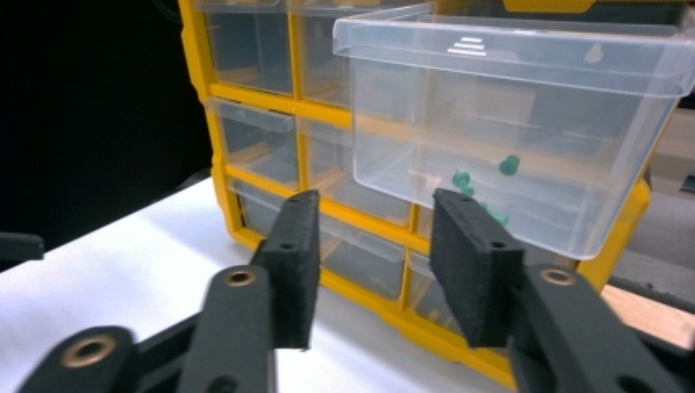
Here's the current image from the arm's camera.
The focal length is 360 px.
Query: Estimate the distance from the camera to the spot at pixel (366, 344).
Result: 0.349 m
Query: What's the depth to the spot at pixel (200, 162)?
Result: 1.597 m
Query: From the camera, how far is the spot at pixel (374, 305)?
Result: 0.367 m
Query: I need to know: is the spot at pixel (295, 251) nearer the camera than the spot at pixel (86, 130) is? Answer yes or no.
Result: yes
Query: What distance is the spot at pixel (56, 328) from the camera at?
Result: 0.370 m
